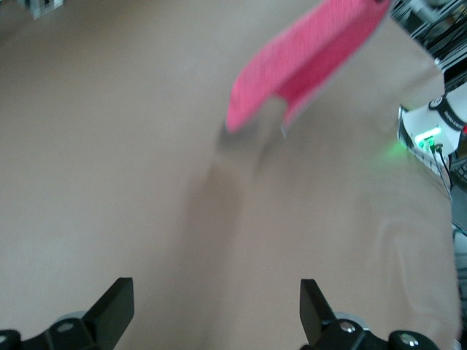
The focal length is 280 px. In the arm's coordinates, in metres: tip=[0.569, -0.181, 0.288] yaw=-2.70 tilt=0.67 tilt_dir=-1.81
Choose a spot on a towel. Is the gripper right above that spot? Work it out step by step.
Towel: at (295, 63)
Where the gripper would land: (140, 296)
Gap right in the image ≈ 0.148 m
Gap up in the image ≈ 0.303 m
Image right, in the arm's axes = (cos(yaw), sin(yaw)) = (cos(-2.70), sin(-2.70)) = (-0.904, -0.427)
Image up, in the arm's axes = (-sin(yaw), cos(yaw)) = (0.427, -0.904)
Move = gap right · image right + gap up · image up = 0.148 · (-0.904, -0.427) + 0.303 · (0.427, -0.904) = (-0.004, -0.337) m
Goal = tip + move = (0.569, -0.181) + (-0.004, -0.337) = (0.565, -0.518) m
Distance to move = √((-0.004)² + (-0.337)²) = 0.337 m
Lined up (within 0.02 m)? 0.337 ≥ 0.02, so no
